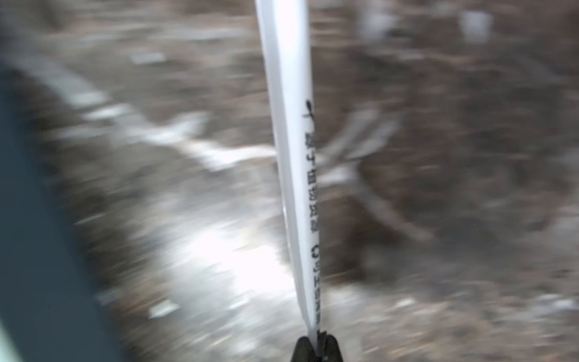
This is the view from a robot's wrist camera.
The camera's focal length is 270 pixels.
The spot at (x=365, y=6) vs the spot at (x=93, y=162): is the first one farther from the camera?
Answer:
Nope.
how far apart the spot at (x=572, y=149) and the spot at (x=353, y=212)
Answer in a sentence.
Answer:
The distance is about 75 millimetres.
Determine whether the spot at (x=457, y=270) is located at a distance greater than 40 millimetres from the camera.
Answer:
Yep.
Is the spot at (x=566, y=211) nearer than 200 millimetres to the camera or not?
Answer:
Yep.
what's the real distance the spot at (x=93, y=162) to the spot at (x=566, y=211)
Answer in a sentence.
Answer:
I get 181 millimetres.
